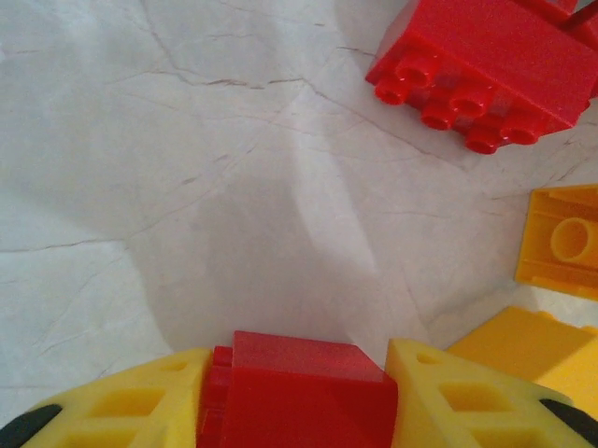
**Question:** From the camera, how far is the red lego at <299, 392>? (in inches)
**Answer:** That's 3.0 inches.

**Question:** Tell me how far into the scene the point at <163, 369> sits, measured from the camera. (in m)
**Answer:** It's roughly 0.075 metres from the lens.

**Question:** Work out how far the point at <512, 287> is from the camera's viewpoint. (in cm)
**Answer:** It's roughly 12.1 centimetres from the lens.

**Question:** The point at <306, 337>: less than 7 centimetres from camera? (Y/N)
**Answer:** N

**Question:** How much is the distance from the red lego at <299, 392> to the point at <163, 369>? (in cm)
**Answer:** The distance is about 2.9 centimetres.

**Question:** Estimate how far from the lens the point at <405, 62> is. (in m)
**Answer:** It's roughly 0.088 metres from the lens.

